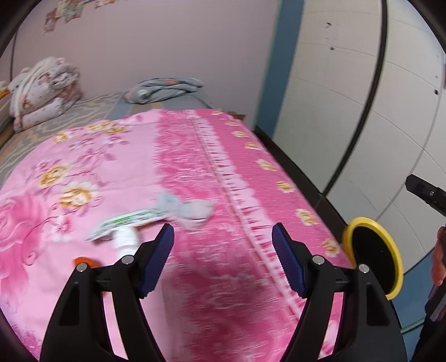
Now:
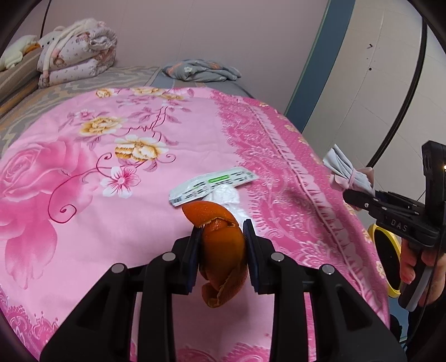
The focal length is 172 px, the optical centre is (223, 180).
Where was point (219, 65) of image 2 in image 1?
[176, 79]
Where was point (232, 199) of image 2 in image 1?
[126, 242]
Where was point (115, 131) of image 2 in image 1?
[62, 180]
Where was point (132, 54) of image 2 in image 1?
[95, 85]
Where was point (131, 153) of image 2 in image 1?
[71, 201]
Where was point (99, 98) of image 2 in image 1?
[57, 144]
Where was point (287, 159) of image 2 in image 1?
[222, 175]
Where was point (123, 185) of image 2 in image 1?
[64, 231]
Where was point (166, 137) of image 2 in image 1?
[100, 178]
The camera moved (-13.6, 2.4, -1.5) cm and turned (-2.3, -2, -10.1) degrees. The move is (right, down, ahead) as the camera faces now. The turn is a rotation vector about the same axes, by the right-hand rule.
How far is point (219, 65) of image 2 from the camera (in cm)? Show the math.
Match in image 1: (176, 79)
Lens distortion: too large to triangulate
Depth ≈ 101.0 cm
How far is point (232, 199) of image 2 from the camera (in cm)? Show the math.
Match in image 1: (126, 242)
Lens distortion: too large to triangulate
Depth ≈ 20.6 cm
